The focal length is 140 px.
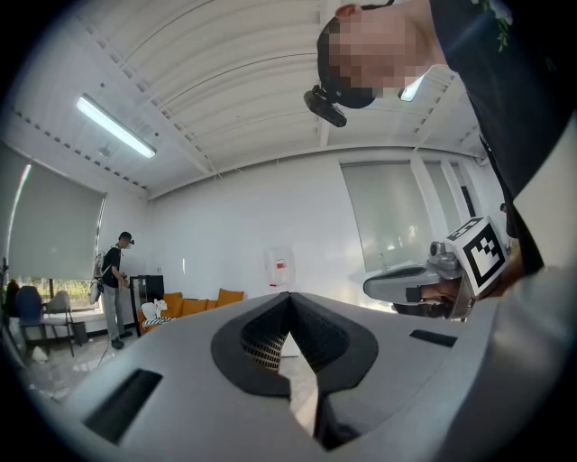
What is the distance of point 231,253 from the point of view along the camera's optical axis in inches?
78.12

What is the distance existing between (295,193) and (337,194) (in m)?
0.648

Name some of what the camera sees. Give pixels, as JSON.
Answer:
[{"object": "backpack", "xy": [98, 267]}]

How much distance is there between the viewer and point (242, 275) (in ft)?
6.209

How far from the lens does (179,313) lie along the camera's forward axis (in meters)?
1.628

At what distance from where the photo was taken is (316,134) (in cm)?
191.1

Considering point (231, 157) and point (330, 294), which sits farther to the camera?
point (231, 157)

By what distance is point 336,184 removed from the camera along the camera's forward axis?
78.60 inches

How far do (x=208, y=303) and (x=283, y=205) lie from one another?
1882 millimetres

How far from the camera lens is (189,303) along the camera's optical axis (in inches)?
68.32

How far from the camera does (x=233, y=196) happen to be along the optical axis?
7.168 ft

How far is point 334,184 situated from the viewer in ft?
6.564

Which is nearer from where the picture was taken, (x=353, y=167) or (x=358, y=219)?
(x=358, y=219)

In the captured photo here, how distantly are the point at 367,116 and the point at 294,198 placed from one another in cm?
172.3

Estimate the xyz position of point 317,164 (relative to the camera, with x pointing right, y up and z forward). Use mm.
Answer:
(486, 1078, 2109)

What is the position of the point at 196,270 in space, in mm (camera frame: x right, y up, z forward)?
(-1575, -697, 2005)

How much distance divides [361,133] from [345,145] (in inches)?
15.24

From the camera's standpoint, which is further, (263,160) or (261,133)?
(263,160)
